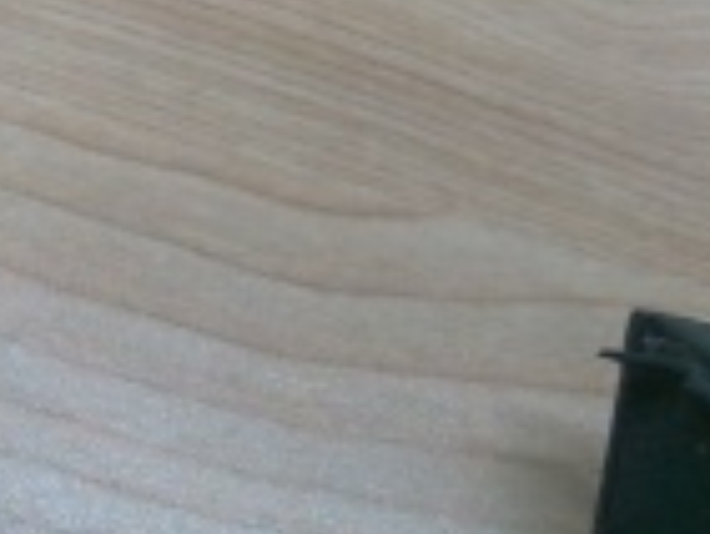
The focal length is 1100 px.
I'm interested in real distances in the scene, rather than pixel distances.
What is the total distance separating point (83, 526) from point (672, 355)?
0.053 meters

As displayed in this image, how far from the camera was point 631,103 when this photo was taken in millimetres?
140

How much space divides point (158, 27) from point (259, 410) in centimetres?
5.2

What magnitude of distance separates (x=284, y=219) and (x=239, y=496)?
1.28 inches

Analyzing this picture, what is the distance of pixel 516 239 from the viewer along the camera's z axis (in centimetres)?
12.6

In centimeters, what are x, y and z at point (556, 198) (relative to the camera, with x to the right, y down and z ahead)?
(2.2, -0.7, 13.0)

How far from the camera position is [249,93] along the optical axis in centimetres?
13.1

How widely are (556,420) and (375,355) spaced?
1.9cm

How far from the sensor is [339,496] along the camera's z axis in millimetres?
107

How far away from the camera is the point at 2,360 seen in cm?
10.7

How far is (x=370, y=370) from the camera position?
11.4 centimetres

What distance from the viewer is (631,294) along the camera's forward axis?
0.410 feet

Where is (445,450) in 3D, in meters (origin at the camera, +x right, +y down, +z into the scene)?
(0.008, 0.018, 0.111)

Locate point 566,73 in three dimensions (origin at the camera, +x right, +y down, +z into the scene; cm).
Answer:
(2.4, -2.3, 14.0)

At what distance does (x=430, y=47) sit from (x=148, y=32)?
0.034 meters

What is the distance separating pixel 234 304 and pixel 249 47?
1.42 inches

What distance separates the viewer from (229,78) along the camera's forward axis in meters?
0.131

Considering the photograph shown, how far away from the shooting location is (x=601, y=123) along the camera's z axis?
0.137 meters
